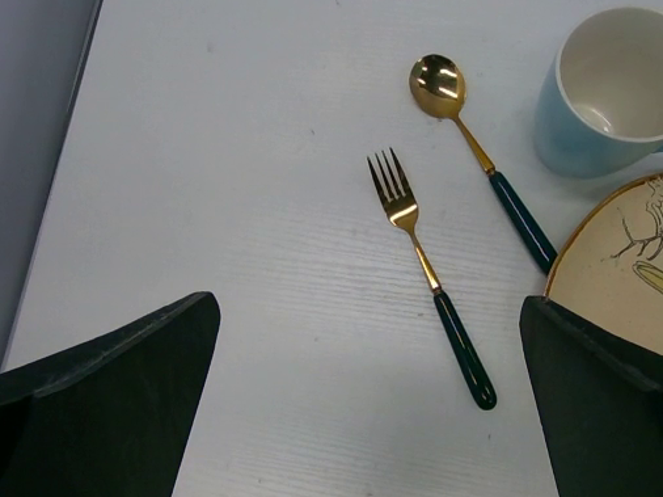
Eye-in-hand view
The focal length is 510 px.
Q: Suppose the light blue mug @ 624,89 and a cup placed at the exact middle of the image trade positions. Which way does the cup travel, right or left?
A: right
Q: If someone looks at a mirrored copy of this photo, which side, left or right, should they search for the light blue mug @ 624,89?
A: left
Q: Dragging the spoon @ 438,83 to the left in the image: toward the centre or away from the centre?
A: toward the centre
Q: If the photo is revealed on screen with an upward wipe, which of the light blue mug @ 624,89 or the fork @ 397,198 shows up first?
A: the fork
